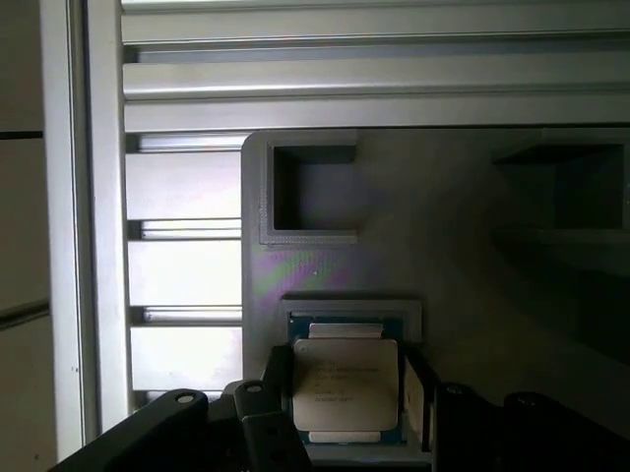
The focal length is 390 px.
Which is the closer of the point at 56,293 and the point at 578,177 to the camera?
the point at 578,177

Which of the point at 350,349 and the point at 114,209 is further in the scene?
the point at 114,209

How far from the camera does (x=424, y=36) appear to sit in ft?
0.558

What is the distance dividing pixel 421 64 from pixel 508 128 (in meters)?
0.048

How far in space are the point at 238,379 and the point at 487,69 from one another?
6.99 inches

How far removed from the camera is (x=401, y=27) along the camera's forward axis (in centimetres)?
17.0

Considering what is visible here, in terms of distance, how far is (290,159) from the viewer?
153 mm

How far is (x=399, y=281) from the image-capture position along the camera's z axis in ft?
0.551

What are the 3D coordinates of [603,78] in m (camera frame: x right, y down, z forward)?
(0.125, -0.071, 0.167)

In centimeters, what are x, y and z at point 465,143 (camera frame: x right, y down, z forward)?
(6.4, -4.2, 16.5)

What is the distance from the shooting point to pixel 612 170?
132mm

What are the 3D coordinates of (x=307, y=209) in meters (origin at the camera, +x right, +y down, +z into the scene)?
(-0.004, -0.013, 0.168)

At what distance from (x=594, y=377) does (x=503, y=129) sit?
0.375 feet

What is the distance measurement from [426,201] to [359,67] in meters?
0.066

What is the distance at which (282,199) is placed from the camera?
0.484 ft

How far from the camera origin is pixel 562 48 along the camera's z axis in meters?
0.168

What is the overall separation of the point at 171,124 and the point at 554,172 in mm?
169

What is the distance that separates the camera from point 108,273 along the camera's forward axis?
179 millimetres

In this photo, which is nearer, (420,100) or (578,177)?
(578,177)

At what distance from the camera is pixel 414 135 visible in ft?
0.545

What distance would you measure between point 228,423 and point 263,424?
0.017 metres
